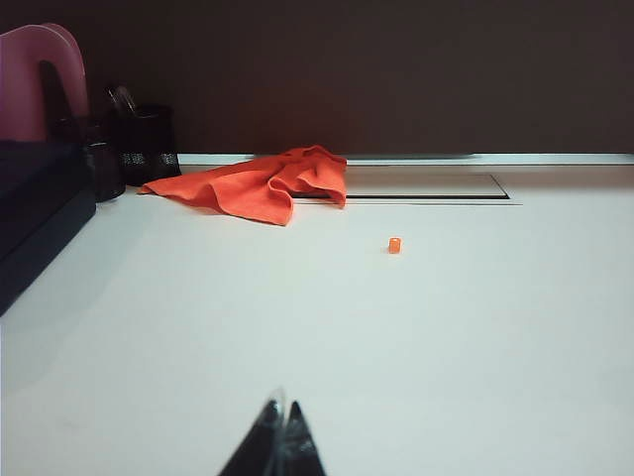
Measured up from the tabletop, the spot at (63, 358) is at 0.0 centimeters.
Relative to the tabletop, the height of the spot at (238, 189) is 1.8 centimeters.
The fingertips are 15.8 centimeters off the tabletop.
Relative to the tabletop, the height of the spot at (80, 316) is 0.0 centimeters.
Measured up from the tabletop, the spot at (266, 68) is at 14.7 centimeters.
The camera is 23.6 centimeters above the tabletop.
